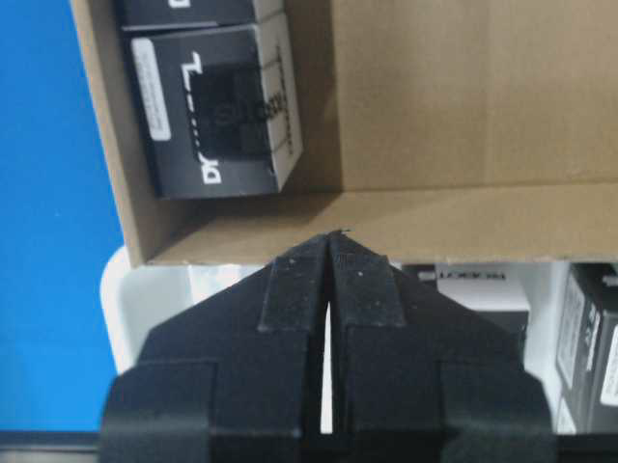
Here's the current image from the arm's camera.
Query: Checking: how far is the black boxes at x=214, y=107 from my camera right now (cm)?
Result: 21.8 cm
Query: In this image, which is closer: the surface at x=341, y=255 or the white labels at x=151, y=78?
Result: the surface at x=341, y=255
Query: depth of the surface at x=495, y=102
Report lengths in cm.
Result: 25.4 cm
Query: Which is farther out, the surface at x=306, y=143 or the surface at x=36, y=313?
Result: the surface at x=36, y=313
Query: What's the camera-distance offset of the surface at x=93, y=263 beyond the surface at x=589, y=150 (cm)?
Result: 6.1 cm
